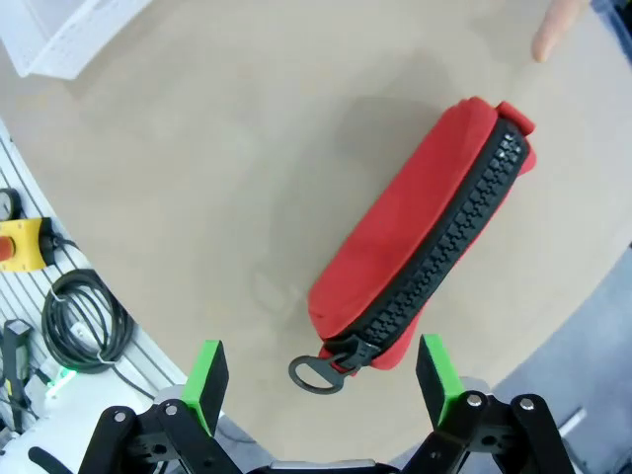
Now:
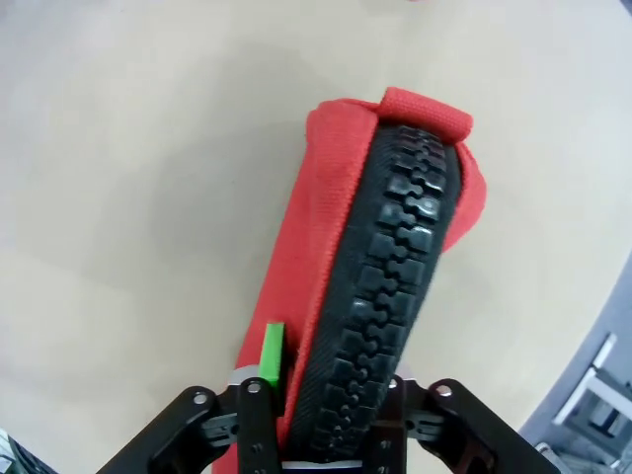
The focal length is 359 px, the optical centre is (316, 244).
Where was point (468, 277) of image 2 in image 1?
[505, 233]
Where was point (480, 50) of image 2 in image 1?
[543, 104]
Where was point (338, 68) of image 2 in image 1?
[465, 86]
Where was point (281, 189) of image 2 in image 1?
[418, 140]
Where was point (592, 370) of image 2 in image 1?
hidden
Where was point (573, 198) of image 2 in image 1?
[578, 211]
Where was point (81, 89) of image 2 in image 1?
[308, 33]
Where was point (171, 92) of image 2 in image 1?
[369, 61]
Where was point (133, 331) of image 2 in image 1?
[288, 196]
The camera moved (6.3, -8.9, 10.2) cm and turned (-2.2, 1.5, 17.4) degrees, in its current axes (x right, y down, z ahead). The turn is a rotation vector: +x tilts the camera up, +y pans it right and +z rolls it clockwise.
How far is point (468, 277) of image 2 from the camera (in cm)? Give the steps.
Match in image 1: (505, 233)
Lens distortion: too large to triangulate
Estimated depth ≈ 19.3 cm
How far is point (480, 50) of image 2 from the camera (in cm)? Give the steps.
Match in image 1: (543, 104)
Lens distortion: too large to triangulate
Estimated depth ≈ 16.9 cm
